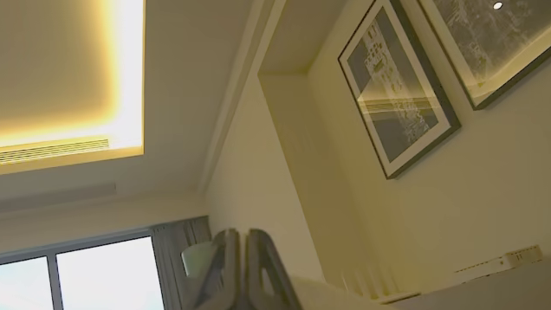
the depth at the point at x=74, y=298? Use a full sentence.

The point at x=74, y=298 has a depth from the camera of 337 cm.

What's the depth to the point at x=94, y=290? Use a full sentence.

The z-distance from the camera to the point at x=94, y=290 is 344 cm.

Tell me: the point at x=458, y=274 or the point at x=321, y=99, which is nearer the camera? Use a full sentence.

Looking at the point at x=458, y=274 and the point at x=321, y=99, what sits nearer the lens is the point at x=458, y=274.

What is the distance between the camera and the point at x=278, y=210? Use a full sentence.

Looking through the camera, the point at x=278, y=210 is about 216 cm away.

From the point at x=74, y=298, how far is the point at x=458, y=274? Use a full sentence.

The segment joining the point at x=74, y=298 and the point at x=458, y=274 has a length of 319 cm.

